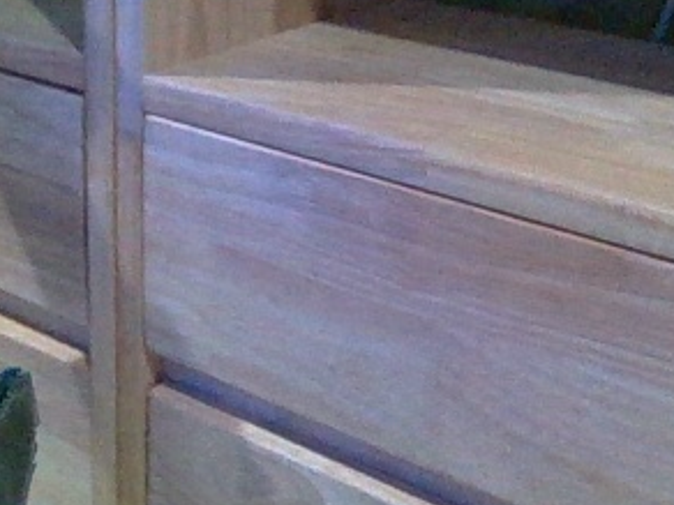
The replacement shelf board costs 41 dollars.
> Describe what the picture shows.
It shows a slightly blurry close-up of a wooden unit with drawers, an open shelf above them and an upright divider on the left.
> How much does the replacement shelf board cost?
The replacement shelf board costs 41 dollars.
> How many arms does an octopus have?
An octopus has eight arms.
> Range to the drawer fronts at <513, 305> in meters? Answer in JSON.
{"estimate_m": 0.380}
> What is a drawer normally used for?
A drawer is normally used for storing things out of sight.
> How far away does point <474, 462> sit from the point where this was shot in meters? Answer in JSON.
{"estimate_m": 0.422}
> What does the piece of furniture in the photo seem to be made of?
Light brown wood
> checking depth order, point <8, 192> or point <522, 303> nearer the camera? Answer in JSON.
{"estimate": "point <522, 303>"}
